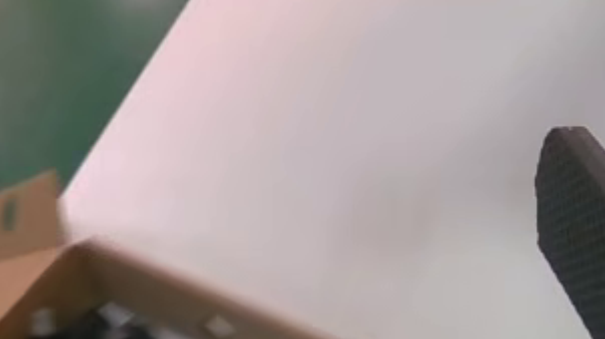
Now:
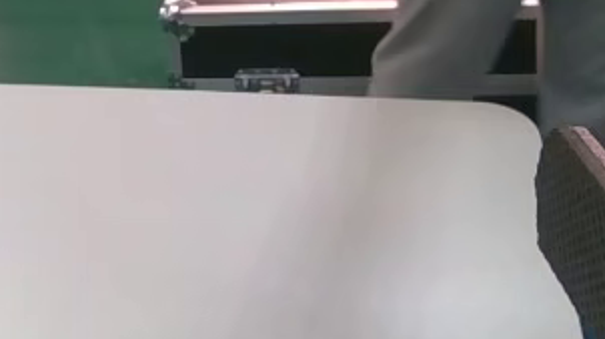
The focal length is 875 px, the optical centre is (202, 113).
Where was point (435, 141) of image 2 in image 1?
out of view
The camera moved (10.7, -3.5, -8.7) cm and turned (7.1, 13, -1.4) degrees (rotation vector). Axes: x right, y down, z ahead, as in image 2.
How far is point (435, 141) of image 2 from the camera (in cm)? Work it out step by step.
Match in image 1: out of view, so can't triangulate
Estimated depth ≈ 77.0 cm
